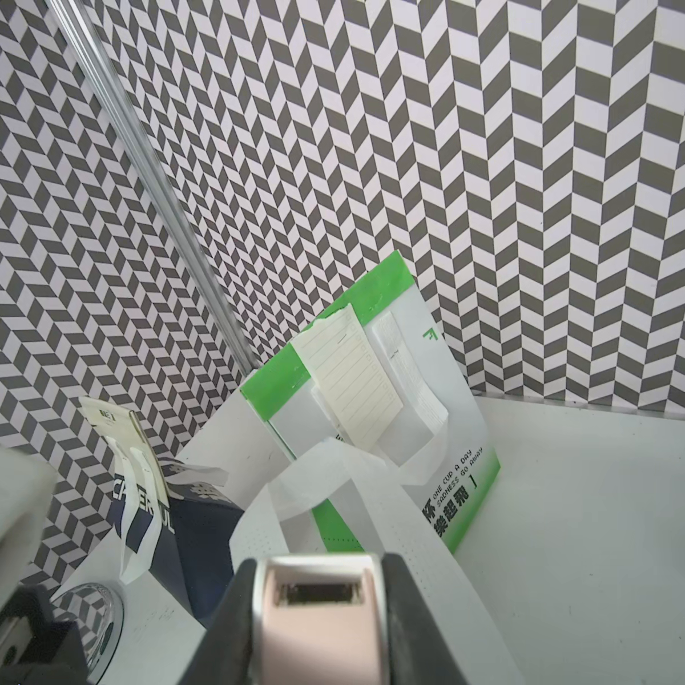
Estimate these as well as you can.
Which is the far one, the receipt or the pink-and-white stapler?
receipt
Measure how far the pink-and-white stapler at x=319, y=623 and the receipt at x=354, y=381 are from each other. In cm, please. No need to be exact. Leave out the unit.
28
